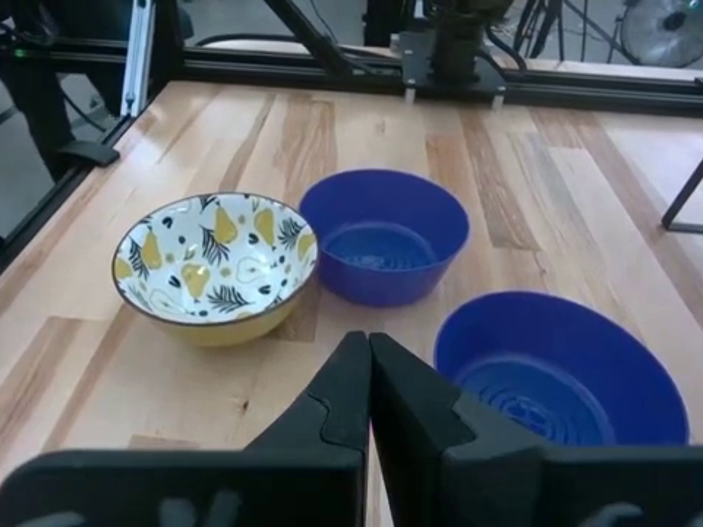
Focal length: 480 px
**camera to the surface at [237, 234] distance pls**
327 millimeters.

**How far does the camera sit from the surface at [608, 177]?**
490 millimeters.

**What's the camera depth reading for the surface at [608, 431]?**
268 millimeters.

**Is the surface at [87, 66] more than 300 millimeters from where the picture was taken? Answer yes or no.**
Yes.

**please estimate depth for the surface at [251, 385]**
276 millimeters.

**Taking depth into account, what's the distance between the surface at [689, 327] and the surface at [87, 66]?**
700 millimeters.

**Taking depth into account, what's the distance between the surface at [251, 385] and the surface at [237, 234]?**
107 millimeters.

